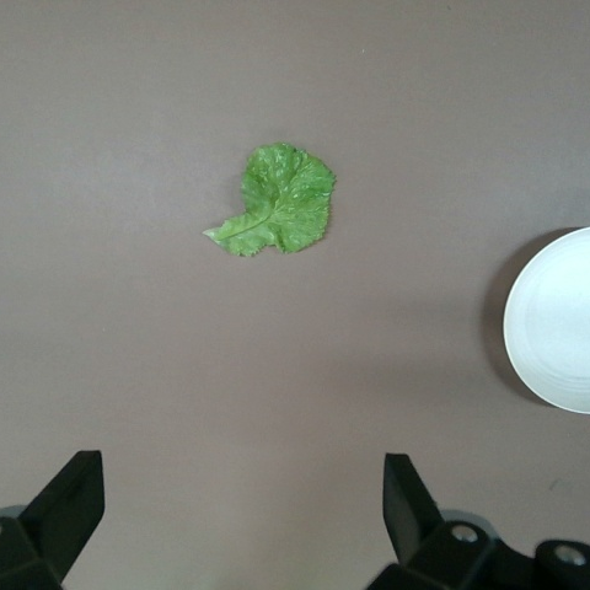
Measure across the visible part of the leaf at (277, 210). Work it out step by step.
Physical size ≈ 14.2 cm
Opposite edges: (251, 255), (311, 155)
Size in the image = √((311 - 251)² + (255 - 155)²) = 117 px
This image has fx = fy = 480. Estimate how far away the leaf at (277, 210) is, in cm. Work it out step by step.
Distance from the camera = focal length × physical size / size in the image = 480 × 14.2 / 117 = 58.3 cm
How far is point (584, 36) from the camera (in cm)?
54.0
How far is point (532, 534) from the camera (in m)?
0.624
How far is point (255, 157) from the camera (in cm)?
57.8
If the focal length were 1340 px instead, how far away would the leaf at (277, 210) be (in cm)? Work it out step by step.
Distance from the camera = focal length × physical size / size in the image = 1340 × 14.2 / 117 = 162.6 cm
